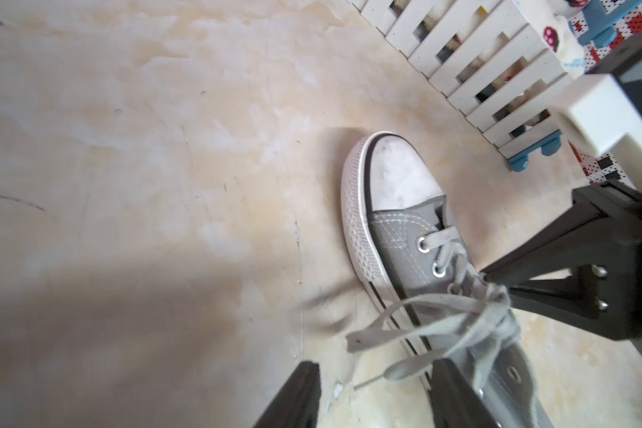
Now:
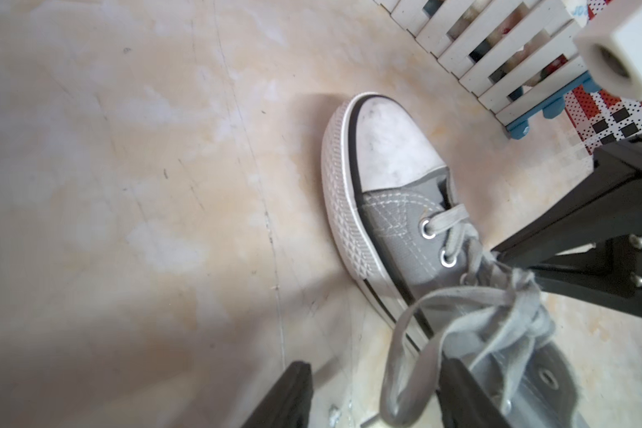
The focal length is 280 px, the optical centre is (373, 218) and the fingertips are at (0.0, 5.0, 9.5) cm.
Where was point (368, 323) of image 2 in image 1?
[370, 317]
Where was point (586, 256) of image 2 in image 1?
[561, 282]
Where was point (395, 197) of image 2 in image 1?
[399, 217]
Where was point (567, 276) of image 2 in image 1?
[544, 298]
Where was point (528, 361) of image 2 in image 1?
[495, 358]
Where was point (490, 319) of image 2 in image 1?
[463, 322]
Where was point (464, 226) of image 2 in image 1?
[454, 245]
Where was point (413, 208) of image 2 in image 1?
[412, 226]
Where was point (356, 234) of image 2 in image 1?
[366, 244]
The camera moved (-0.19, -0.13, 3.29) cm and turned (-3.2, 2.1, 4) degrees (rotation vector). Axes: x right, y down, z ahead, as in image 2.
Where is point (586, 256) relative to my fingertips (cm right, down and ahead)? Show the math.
In image 1: (561, 282)
Lens distortion: small
Without the rotation = (561, 282) rotated by (3.2, -2.1, -4) degrees = (548, 252)
Disparity in x = 548 - 586 = -38 px
Pixels from centre = 548 - 373 = 175 px
Depth = (focal length * move right - pixels from centre * move ahead) / disparity = (280 * (-0.19) - 175 * 3.29) / (-38) = (-53.2 - 575.75) / (-38) = -628.95 / (-38) = 16.6 cm
Right of the camera ~ 12.6 cm
Down from the camera ~ 2.1 cm
From the fingertips = (right, down, depth) - fingertips = (12.6, 2.1, 16.6) - (0.0, 5.0, 9.5) = (12.6, -2.9, 7.1) cm
Between the fingers? no
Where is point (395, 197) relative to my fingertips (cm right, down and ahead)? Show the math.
In image 1: (399, 217)
Lens distortion: small
Without the rotation = (399, 217) rotated by (3.2, -2.1, -4) degrees = (388, 200)
Disparity in x = 388 - 395 = -7 px, too small to triangulate
Depth ~ 13.0 cm
Right of the camera = (x - centre x) * depth / focal length = (395 - 373) * 13.0 / 280 = 1.0 cm
Down from the camera = (y - centre y) * depth / focal length = (197 - 218) * 13.0 / 280 = -1.0 cm
From the fingertips = (right, down, depth) - fingertips = (1.0, -1.0, 13.0) - (0.0, 5.0, 9.5) = (1.0, -6.0, 3.5) cm
Between the fingers? no
